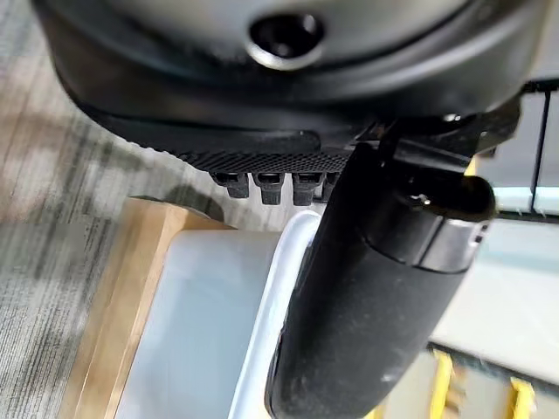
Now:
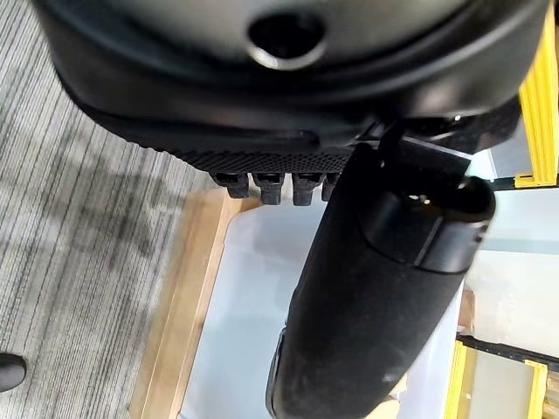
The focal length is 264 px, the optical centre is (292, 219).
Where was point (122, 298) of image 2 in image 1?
[50, 309]
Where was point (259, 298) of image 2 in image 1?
[196, 322]
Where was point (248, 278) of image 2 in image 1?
[186, 299]
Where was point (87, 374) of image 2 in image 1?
[11, 384]
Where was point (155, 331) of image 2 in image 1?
[87, 341]
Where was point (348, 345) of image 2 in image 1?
on the gripper
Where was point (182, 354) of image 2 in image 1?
[115, 369]
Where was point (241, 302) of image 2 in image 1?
[178, 323]
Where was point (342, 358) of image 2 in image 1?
on the gripper
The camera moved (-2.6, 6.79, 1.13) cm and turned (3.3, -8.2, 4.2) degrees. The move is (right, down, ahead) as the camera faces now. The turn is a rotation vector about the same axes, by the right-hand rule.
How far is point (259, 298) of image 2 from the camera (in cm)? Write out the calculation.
In image 1: (196, 322)
Lens distortion: small
Without the rotation = (196, 322) rotated by (-3.3, 8.2, -4.2) degrees = (243, 341)
Parallax in y = 341 - 298 = 43 px
Pixels from centre = 341 - 219 = 122 px
Depth = (focal length * move down - pixels from centre * move ahead) / parallax = (264 * 6.79 - 122 * 1.13) / 43 = (1792.56 - 137.86) / 43 = 1654.7 / 43 = 38.5 cm
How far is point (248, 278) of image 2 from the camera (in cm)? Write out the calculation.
In image 1: (186, 299)
Lens distortion: small
Without the rotation = (186, 299) rotated by (-3.3, 8.2, -4.2) degrees = (233, 318)
Parallax in y = 318 - 278 = 40 px
Pixels from centre = 318 - 219 = 99 px
Depth = (focal length * move down - pixels from centre * move ahead) / parallax = (264 * 6.79 - 99 * 1.13) / 40 = (1792.56 - 111.87) / 40 = 1680.69 / 40 = 42.0 cm
